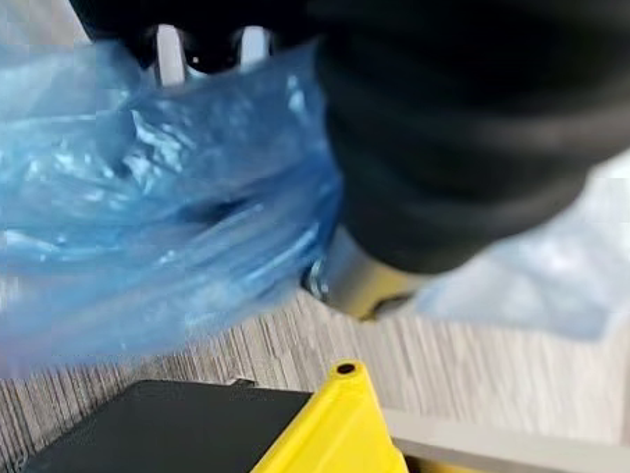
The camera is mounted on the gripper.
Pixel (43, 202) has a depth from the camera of 4 in.
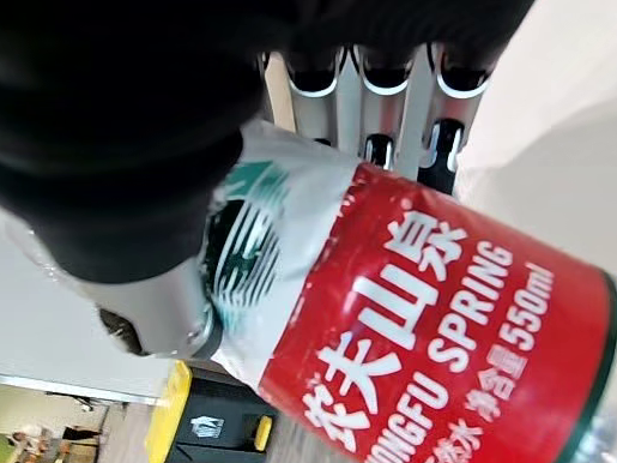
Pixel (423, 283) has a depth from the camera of 3 in.
